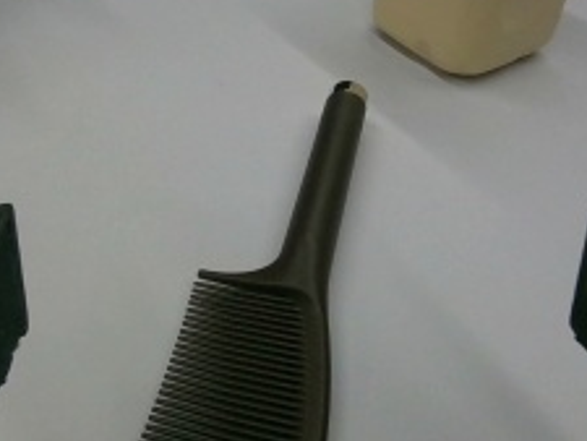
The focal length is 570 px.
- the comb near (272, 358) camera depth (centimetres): 18
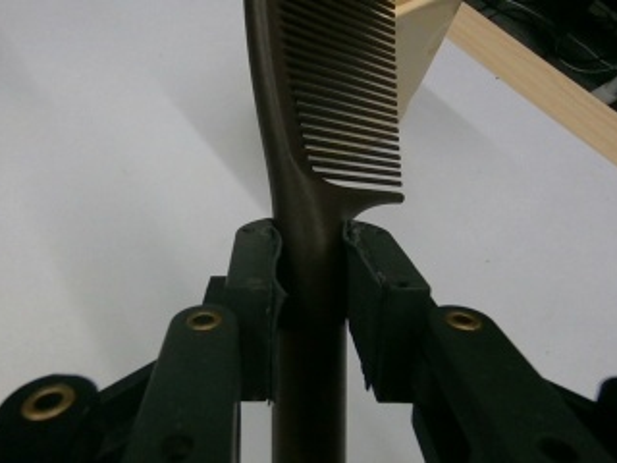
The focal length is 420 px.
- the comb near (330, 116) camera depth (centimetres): 11
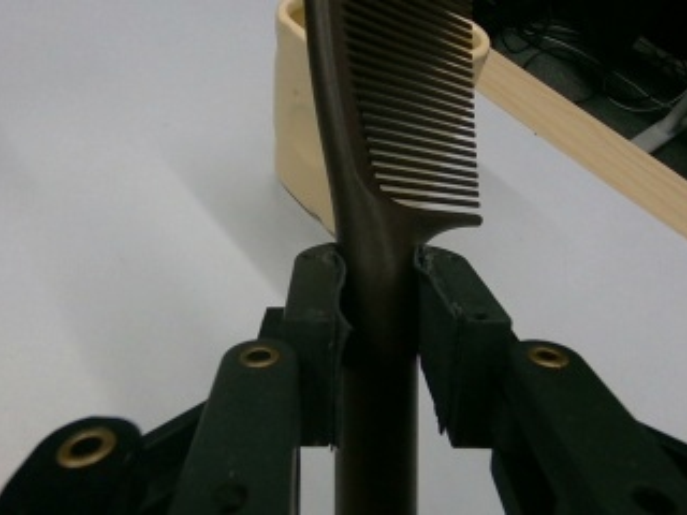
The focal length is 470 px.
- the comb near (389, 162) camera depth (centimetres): 11
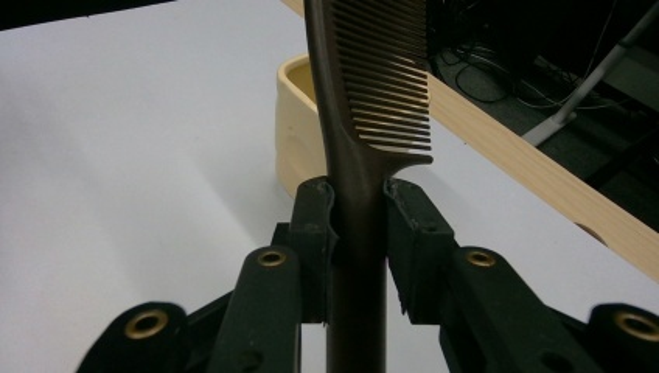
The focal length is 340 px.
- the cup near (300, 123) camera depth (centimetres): 21
